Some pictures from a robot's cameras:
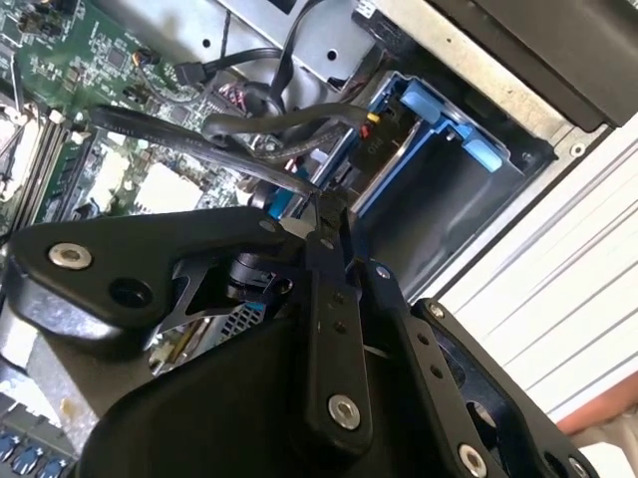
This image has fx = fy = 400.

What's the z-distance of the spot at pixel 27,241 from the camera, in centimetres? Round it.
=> 7
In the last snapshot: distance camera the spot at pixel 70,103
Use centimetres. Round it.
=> 31
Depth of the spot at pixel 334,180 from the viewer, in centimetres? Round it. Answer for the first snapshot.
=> 18
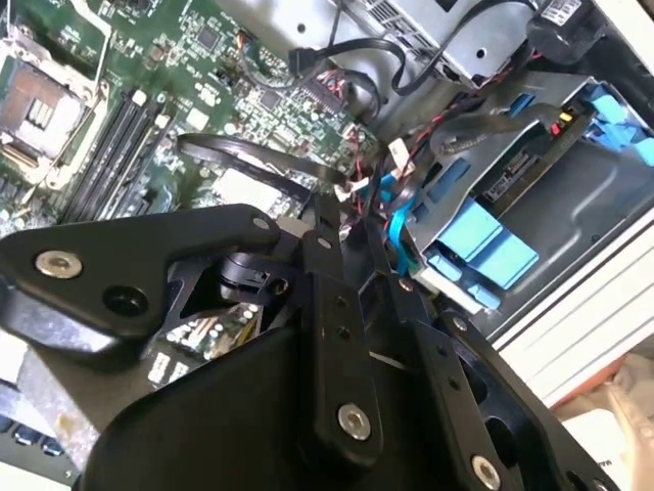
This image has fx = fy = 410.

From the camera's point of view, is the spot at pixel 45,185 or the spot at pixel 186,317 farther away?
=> spot at pixel 45,185
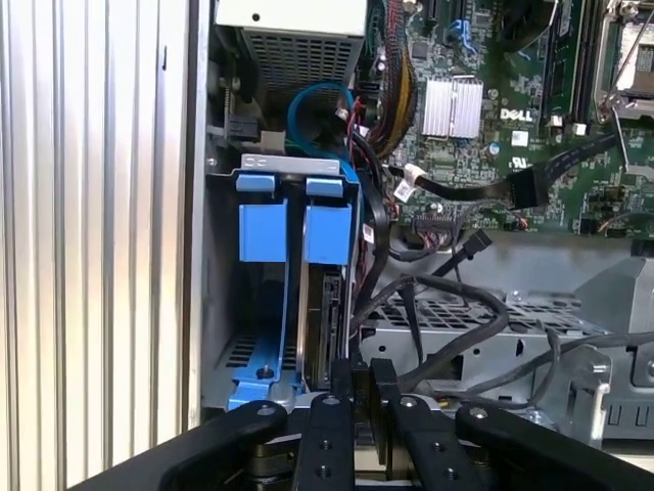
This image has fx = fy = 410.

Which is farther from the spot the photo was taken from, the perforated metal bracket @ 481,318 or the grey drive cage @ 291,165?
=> perforated metal bracket
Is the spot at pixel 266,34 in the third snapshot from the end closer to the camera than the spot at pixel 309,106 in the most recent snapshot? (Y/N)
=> Y
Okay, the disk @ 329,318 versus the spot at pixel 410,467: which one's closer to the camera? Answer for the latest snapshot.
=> spot at pixel 410,467
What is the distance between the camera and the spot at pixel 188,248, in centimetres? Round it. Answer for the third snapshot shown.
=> 17
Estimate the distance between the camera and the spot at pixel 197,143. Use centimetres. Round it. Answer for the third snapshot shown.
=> 16
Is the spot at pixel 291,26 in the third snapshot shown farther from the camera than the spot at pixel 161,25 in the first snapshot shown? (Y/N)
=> N
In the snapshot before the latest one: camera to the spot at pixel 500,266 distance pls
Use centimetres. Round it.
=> 22
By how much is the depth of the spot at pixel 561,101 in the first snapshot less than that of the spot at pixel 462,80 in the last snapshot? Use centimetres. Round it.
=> 17
